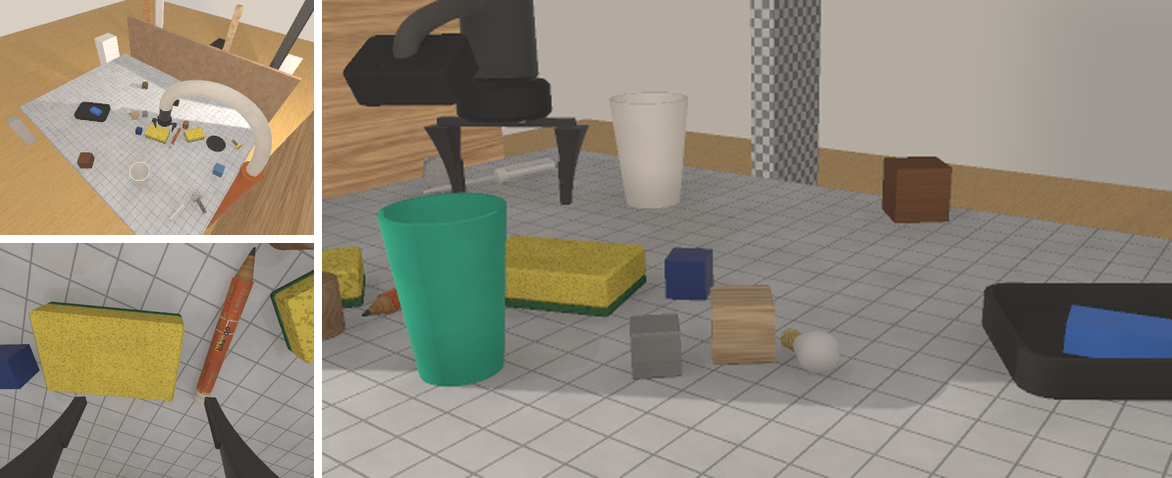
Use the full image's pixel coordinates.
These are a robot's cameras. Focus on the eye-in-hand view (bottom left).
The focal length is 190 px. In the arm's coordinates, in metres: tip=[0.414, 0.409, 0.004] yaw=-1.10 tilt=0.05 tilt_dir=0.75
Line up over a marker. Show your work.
Marker: at (225, 327)
Going straight down, the gripper lands at: (149, 369)
Offset right in the picture ~ 0.058 m
Offset up in the picture ~ 0.030 m
Picture right, in the arm's axes = (cos(yaw), sin(yaw)) = (cos(-1.10), sin(-1.10)) = (0.454, -0.891)
Picture up, in the arm's axes = (-sin(yaw), cos(yaw)) = (0.891, 0.454)
Move = offset right * picture right + offset up * picture up = 0.058 * (0.454, -0.891) + 0.030 * (0.891, 0.454) = (0.053, -0.038) m
Goal = tip + move = (0.414, 0.409) + (0.053, -0.038) = (0.467, 0.371) m
Length of the move = sqrt(0.053**2 + (-0.038)**2) = 0.065 m
Lined up before the move (within 0.02 m)? 0.065 >= 0.02, so no
